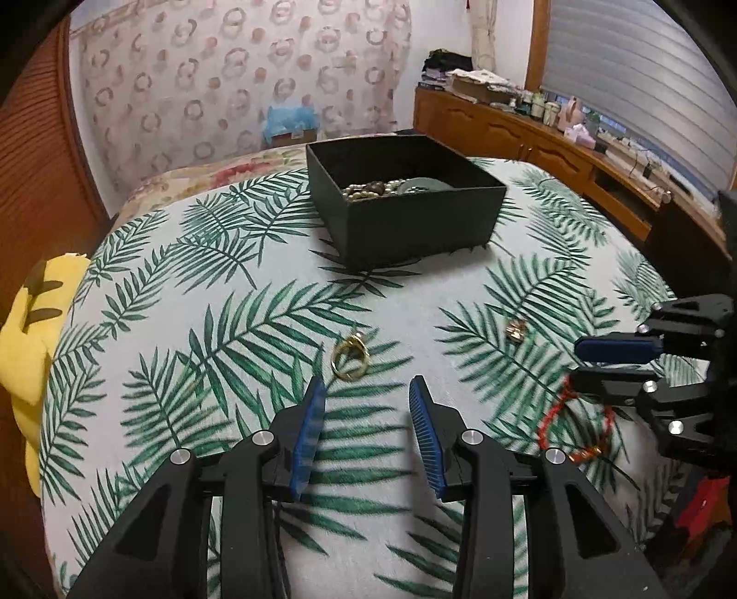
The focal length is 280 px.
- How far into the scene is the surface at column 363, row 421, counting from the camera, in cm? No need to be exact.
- about 13 centimetres
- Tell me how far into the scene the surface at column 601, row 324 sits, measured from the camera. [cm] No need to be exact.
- about 17 centimetres
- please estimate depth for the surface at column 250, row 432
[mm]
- about 124 millimetres
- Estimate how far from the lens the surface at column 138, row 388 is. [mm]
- about 131 millimetres
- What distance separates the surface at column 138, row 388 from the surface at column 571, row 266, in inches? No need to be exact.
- about 14 inches
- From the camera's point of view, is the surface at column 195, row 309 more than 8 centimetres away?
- yes
